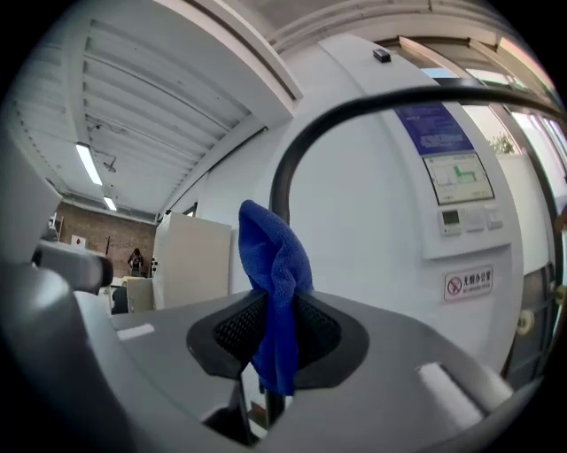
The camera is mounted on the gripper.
Do you think the spot at (359, 219) or the spot at (330, 124) is closer to the camera? Tell me briefly.
The spot at (330, 124), I think.
How far is the spot at (395, 181) from me, looking through this camera, in inches? Roughly is fine. Tell me briefly.
17 in, roughly.
is the camera less than 40 in away from the spot at (186, 163)
(yes/no)
No
Give the depth of the spot at (265, 233) relative to the camera. (Unit: inches) Roughly is fine. Answer in a sentence.
It's 4 in away.
Distance, the spot at (359, 219) to the spot at (269, 253), in inches? Roughly is fine. Tell me briefly.
Straight line: 20 in.
Guess how far the spot at (269, 253) is from the lens. (Unit: inches) Roughly is fine. Tell me briefly.
Looks like 4 in.
i need the depth for the spot at (286, 188)
(Unit: inches) Roughly is fine. Answer in a sentence.
Its depth is about 6 in.
